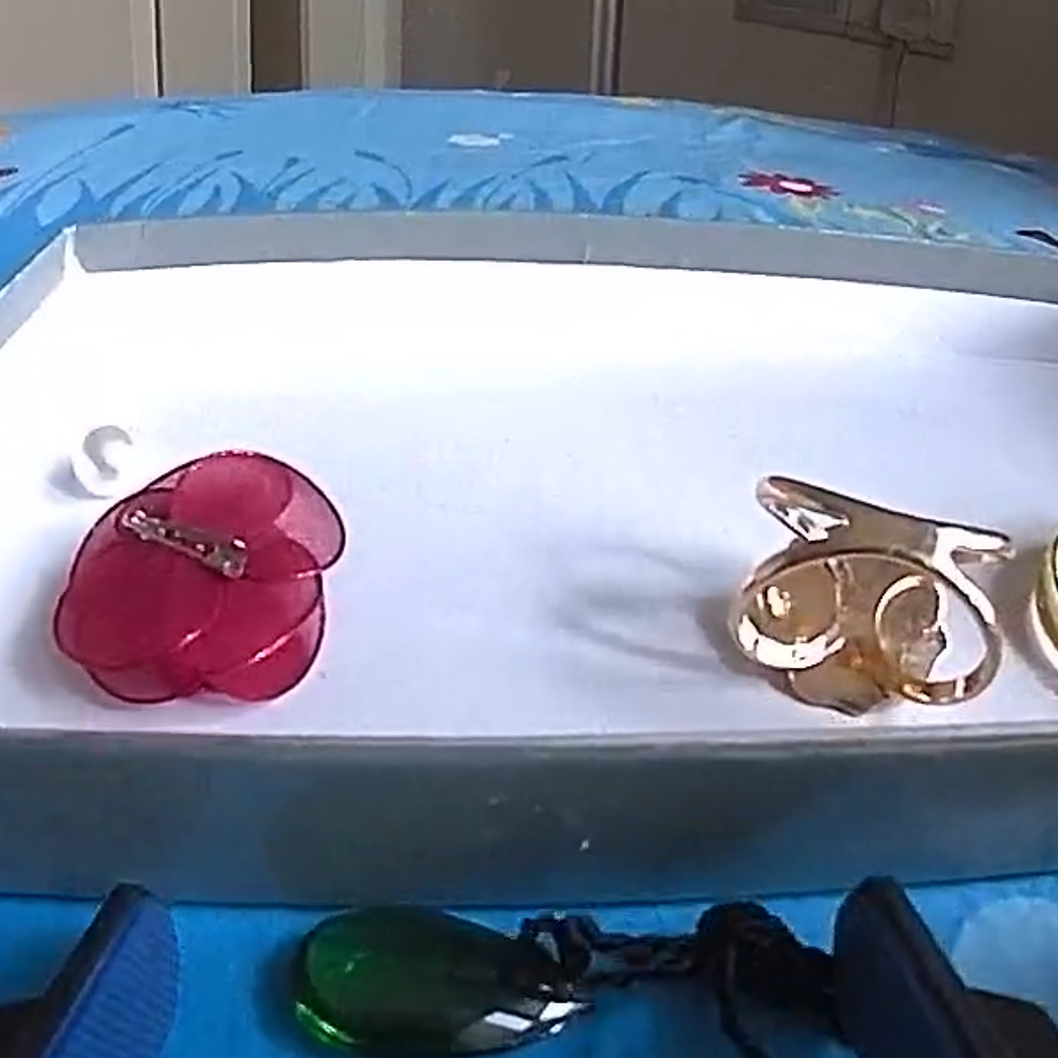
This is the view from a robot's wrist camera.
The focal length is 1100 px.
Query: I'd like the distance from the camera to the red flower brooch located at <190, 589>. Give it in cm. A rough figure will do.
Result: about 15 centimetres
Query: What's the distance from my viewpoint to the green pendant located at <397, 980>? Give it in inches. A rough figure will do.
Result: about 5 inches
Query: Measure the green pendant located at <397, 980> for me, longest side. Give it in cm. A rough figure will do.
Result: about 3 centimetres
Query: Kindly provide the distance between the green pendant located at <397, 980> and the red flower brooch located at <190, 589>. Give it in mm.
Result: about 62 millimetres
